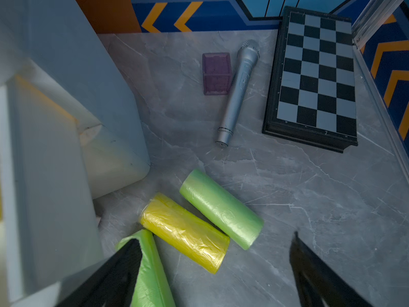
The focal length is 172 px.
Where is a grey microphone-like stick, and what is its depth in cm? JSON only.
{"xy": [238, 90], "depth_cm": 33.9}
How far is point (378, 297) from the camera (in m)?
0.257
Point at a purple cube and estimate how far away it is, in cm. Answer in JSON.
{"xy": [216, 73], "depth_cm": 32.8}
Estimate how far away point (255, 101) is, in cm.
37.0
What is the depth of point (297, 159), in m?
0.327
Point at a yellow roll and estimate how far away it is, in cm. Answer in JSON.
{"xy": [185, 231], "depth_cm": 24.2}
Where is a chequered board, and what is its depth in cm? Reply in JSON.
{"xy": [316, 77], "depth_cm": 34.6}
